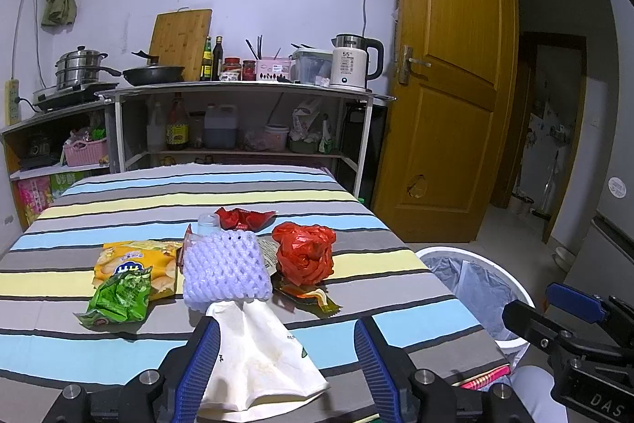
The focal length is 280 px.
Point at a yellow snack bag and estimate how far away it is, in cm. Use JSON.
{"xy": [132, 262], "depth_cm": 25.7}
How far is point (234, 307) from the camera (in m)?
0.196
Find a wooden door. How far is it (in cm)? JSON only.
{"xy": [452, 88], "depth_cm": 100.4}
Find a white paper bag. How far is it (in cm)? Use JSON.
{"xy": [262, 363], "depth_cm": 18.0}
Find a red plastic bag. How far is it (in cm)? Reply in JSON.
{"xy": [304, 260], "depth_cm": 22.4}
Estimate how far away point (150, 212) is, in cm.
38.7
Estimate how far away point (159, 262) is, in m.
0.262
